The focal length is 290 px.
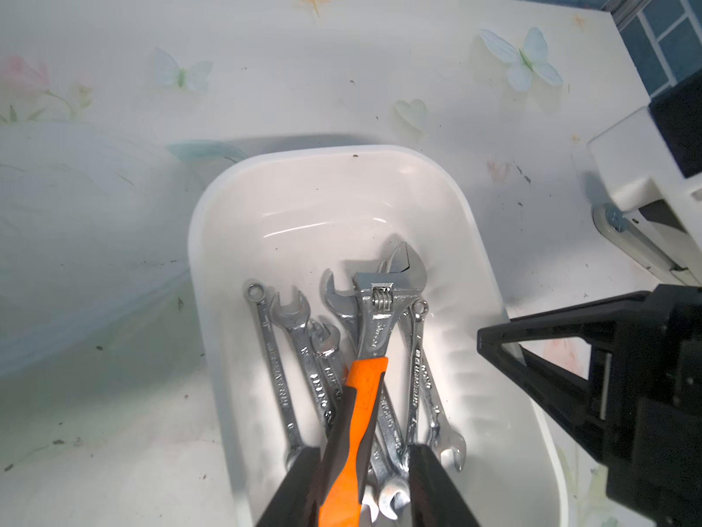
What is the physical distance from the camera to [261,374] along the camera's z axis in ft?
0.622

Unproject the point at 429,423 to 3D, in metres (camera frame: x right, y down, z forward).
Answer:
(0.054, 0.103, 0.195)

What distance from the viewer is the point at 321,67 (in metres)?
0.282

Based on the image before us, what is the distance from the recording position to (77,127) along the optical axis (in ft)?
0.704

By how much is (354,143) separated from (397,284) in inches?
5.12

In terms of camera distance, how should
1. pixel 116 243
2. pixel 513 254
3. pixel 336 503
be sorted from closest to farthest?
pixel 336 503 < pixel 116 243 < pixel 513 254

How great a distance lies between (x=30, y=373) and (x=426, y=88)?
36.6cm

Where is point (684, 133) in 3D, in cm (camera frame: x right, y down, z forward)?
(12.7, -4.6, 10.9)

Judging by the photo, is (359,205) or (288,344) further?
(359,205)

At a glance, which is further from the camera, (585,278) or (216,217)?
(585,278)

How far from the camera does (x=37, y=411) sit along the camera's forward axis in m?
0.164

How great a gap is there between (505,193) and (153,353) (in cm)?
32.0

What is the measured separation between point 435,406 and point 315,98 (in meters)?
0.255

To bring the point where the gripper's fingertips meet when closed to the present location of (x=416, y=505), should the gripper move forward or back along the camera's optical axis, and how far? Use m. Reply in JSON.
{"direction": "back", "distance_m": 0.018}

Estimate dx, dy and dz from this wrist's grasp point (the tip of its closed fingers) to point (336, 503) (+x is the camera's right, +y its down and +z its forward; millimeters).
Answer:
(-12, 64, 60)

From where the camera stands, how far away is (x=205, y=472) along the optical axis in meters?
0.170

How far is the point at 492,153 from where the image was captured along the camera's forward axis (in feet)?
1.001

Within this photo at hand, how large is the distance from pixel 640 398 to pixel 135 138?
0.312 meters

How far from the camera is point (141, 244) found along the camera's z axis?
20.1 centimetres

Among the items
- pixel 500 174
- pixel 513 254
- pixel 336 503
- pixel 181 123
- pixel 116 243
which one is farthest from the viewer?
pixel 500 174

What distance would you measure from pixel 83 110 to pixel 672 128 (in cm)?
33.0

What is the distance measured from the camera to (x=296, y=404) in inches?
7.39

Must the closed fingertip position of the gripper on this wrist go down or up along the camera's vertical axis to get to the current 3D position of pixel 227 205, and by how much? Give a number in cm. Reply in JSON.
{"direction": "up", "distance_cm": 8.7}

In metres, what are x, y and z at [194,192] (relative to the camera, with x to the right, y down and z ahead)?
(-0.111, -0.047, 0.219)

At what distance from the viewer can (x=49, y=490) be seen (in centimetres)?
15.5

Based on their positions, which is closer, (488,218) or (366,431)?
(366,431)

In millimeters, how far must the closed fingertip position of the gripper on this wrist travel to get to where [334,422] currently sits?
83
